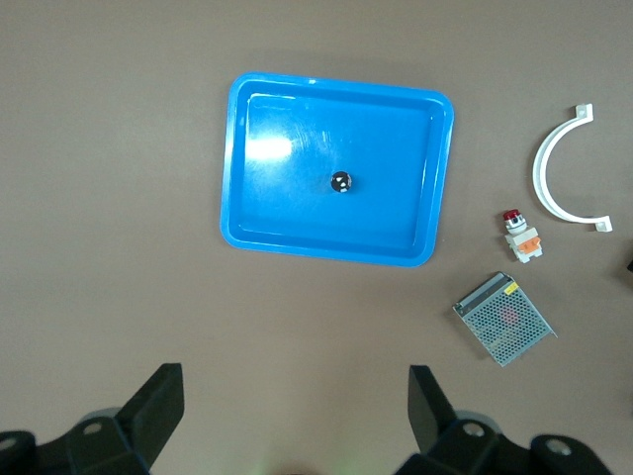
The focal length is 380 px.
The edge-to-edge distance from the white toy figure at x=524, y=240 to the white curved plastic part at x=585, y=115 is 3.4 centimetres.
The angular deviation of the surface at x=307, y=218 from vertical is 90 deg.
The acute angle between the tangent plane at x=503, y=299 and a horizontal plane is 2 deg.
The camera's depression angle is 81 deg.
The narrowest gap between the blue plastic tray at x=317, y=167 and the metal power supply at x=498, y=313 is 9.4 centimetres.
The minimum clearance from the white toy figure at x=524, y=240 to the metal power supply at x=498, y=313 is 2.8 centimetres.
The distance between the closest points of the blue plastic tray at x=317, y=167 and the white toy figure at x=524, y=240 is 10.3 centimetres.
